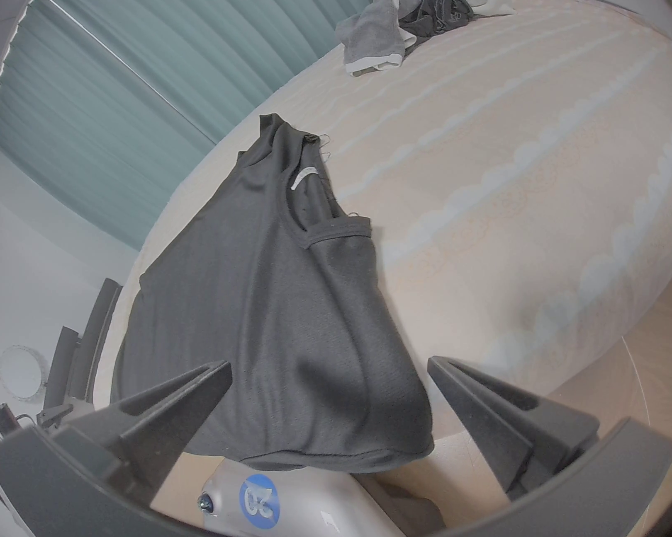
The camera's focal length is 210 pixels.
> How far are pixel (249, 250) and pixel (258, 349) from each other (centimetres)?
about 10.6 centimetres
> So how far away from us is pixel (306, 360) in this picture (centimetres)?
about 12.2 centimetres
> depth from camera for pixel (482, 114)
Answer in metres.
about 0.131 metres
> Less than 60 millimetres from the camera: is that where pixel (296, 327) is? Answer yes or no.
no
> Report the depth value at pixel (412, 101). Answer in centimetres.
about 18.9 centimetres
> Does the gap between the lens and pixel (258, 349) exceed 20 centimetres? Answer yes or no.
no
